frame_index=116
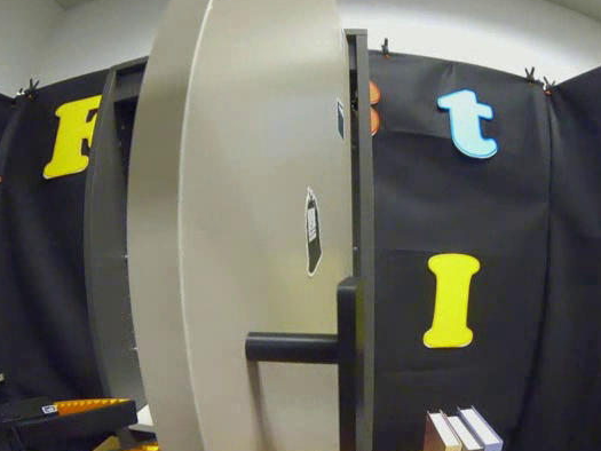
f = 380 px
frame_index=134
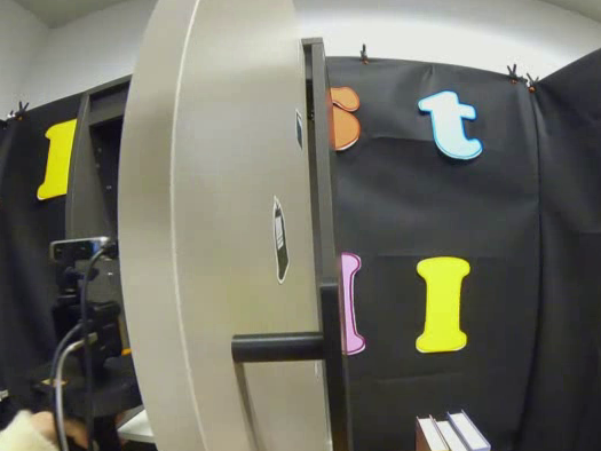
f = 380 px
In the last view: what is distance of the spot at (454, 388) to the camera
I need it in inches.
35.7

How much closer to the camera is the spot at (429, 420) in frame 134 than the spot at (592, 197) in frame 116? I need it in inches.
9.3

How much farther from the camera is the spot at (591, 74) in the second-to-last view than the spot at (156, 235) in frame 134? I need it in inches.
29.1

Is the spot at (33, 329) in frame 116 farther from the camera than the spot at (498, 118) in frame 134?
No.

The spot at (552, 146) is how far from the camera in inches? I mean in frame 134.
37.4

